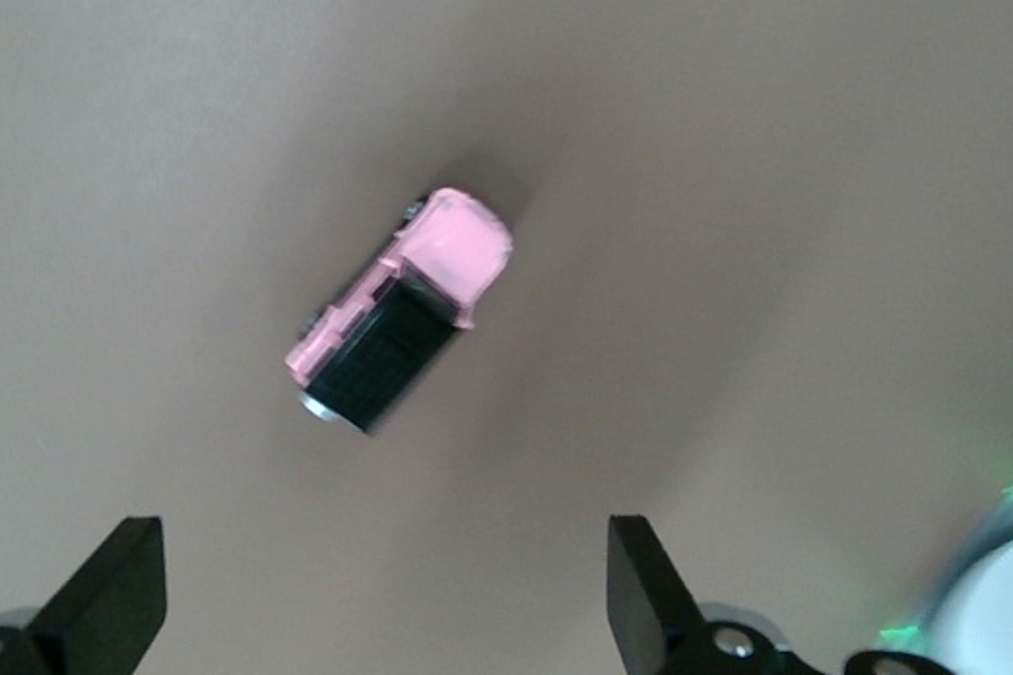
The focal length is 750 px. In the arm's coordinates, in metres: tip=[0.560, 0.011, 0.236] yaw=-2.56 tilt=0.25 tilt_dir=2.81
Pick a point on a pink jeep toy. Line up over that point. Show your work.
Pink jeep toy: at (400, 309)
Spot straight below the gripper: (344, 242)
Gap right in the image ≈ 0.024 m
Gap up in the image ≈ -0.020 m
Image right, in the arm's axes = (cos(yaw), sin(yaw)) = (cos(-2.56), sin(-2.56)) = (-0.836, -0.549)
Image up, in the arm's axes = (-sin(yaw), cos(yaw)) = (0.549, -0.836)
Move = gap right × image right + gap up × image up = 0.024 × (-0.836, -0.549) + (-0.020) × (0.549, -0.836) = (-0.031, 0.004) m
Goal = tip + move = (0.560, 0.011) + (-0.031, 0.004) = (0.529, 0.015) m
Length of the move = √((-0.031)² + 0.004²) = 0.031 m
Lined up before the move (within 0.02 m)? 0.031 ≥ 0.02, so no
